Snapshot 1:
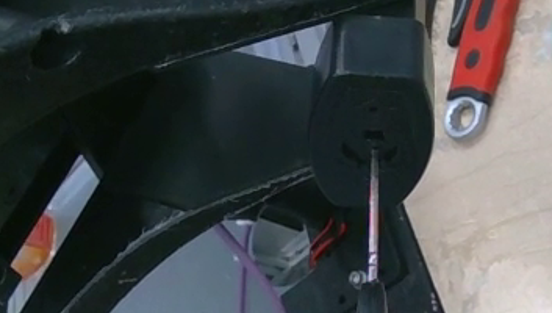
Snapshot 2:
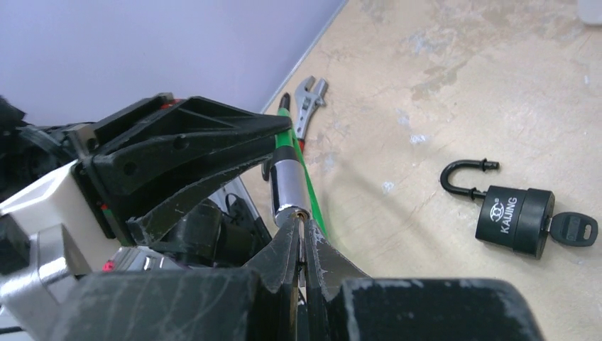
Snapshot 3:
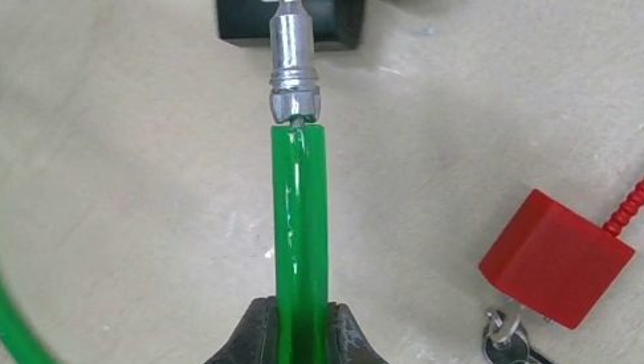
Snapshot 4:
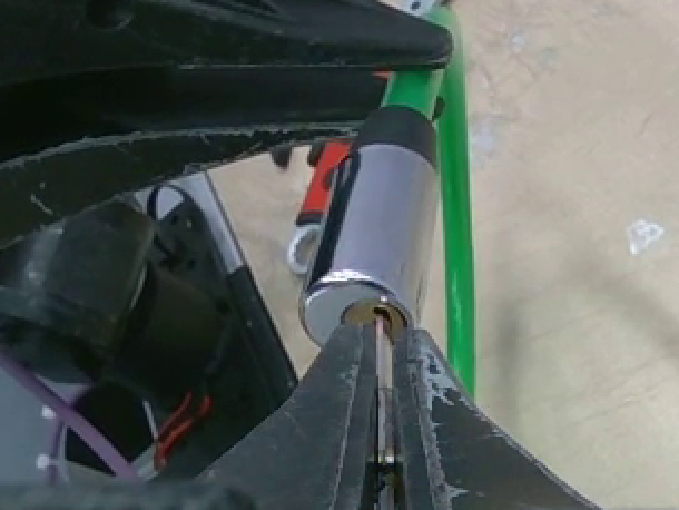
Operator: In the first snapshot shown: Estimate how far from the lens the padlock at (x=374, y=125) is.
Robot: About 15.3 cm.
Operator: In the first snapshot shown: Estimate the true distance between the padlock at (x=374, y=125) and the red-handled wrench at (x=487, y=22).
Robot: About 33.9 cm.
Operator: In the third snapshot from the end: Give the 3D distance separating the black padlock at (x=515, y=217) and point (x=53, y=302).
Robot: About 31.0 cm.
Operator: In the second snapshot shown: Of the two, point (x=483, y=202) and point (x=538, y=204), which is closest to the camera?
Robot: Point (x=538, y=204).
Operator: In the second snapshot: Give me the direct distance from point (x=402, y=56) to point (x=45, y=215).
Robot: About 43.6 cm.
